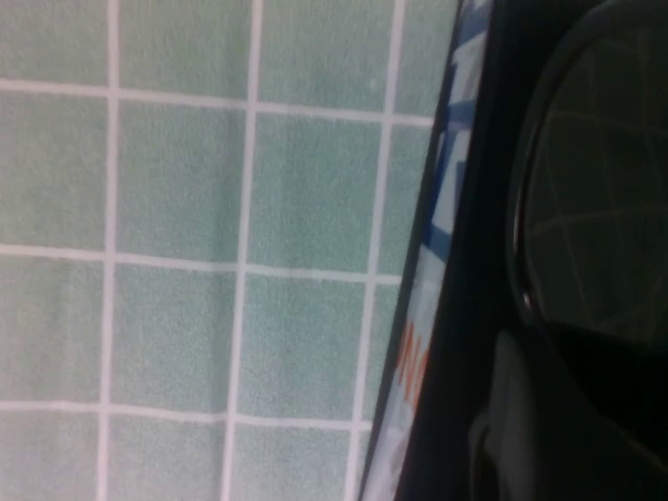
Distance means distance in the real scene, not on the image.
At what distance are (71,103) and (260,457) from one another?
121mm

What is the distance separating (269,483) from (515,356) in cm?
13.0

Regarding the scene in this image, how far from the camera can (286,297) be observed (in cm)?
19.5

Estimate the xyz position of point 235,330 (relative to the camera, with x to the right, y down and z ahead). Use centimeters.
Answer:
(-3.0, 2.1, 19.6)

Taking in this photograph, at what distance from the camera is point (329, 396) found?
0.657 ft

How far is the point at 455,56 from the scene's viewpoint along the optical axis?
186 millimetres

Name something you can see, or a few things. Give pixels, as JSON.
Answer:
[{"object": "glasses", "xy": [595, 188]}]

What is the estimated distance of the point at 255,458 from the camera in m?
0.203

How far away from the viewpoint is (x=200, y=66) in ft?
0.603

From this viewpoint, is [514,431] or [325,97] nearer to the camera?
[514,431]

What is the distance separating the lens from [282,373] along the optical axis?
0.651 ft

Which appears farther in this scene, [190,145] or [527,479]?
[190,145]

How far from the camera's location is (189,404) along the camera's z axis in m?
0.199

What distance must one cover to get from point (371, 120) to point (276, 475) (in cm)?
11.6

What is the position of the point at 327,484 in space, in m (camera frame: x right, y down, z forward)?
(-0.002, 0.071, 0.205)

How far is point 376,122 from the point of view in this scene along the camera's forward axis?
18.9 cm

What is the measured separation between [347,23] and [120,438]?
144 mm
